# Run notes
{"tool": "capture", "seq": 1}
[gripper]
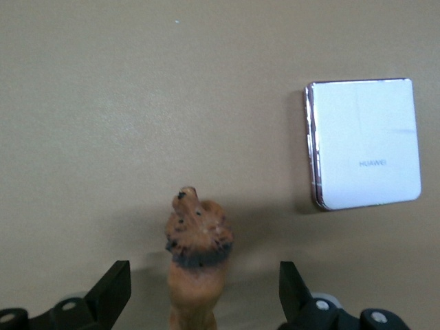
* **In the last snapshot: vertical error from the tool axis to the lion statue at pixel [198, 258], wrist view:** up 0.027 meters
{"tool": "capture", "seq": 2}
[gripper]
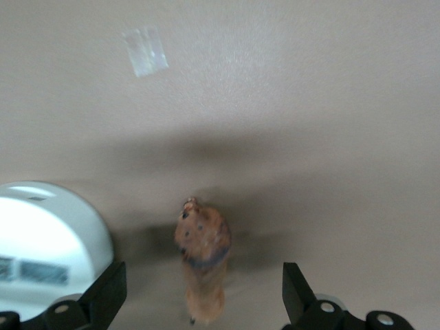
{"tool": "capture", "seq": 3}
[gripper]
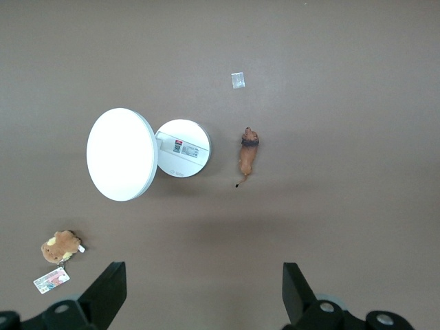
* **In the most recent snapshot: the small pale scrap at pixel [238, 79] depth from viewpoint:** 0.541 meters
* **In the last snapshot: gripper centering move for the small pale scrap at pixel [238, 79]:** right 0.042 meters, then up 0.208 meters
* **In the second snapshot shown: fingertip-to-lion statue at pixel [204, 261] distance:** 0.024 meters
